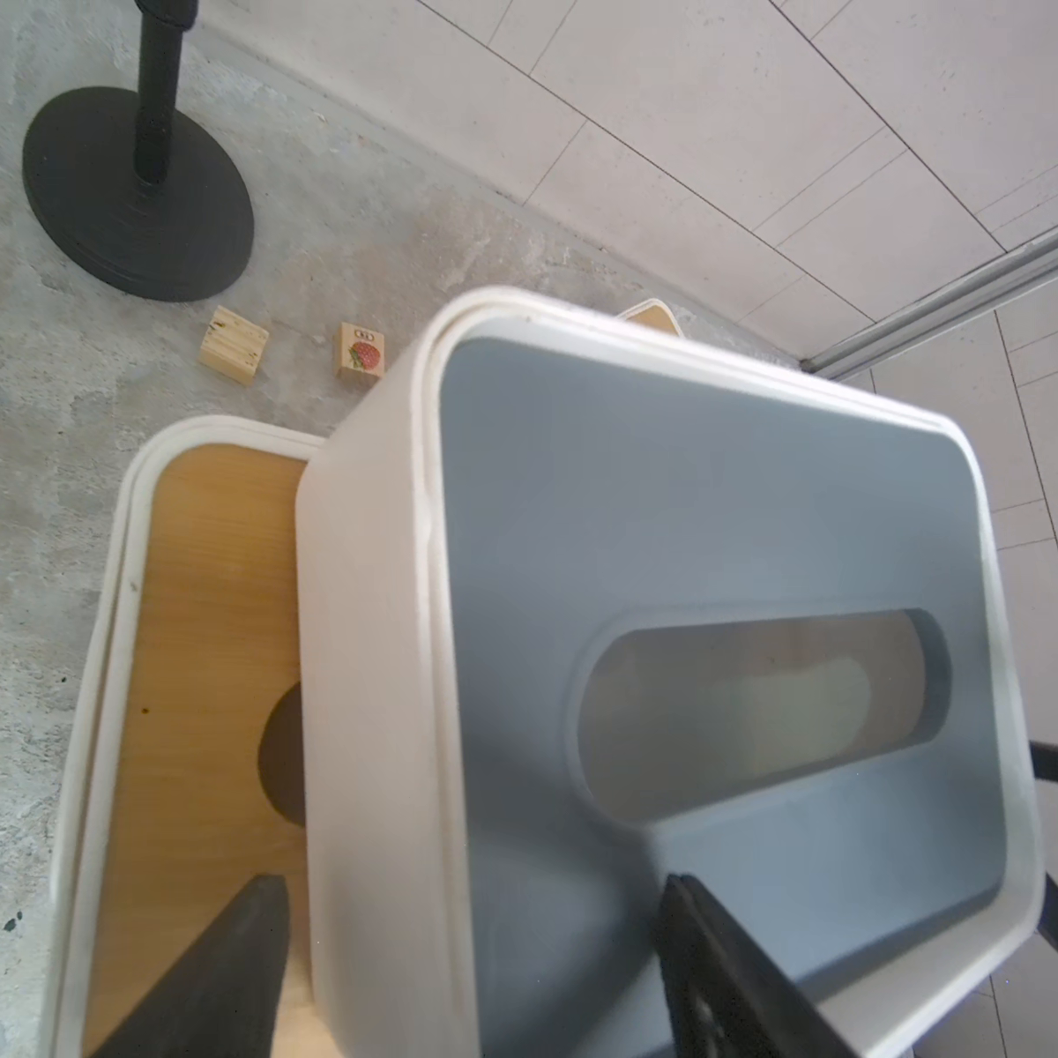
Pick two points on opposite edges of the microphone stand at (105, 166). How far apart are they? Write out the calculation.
True span ~ 10.2 cm
Opposite edges: (24, 189), (213, 138)
Apparent span = sqrt((213 - 24)**2 + (189 - 138)**2) = 196 px
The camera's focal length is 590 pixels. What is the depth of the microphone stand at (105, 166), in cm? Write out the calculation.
Distance = focal length * true span / apparent span = 590 * 10.2 / 196 = 30.7 cm
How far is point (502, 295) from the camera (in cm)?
8.7
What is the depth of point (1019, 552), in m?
0.581
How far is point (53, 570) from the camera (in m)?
0.273
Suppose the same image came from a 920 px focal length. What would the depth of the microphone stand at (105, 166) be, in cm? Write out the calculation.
Distance = focal length * true span / apparent span = 920 * 10.2 / 196 = 47.9 cm
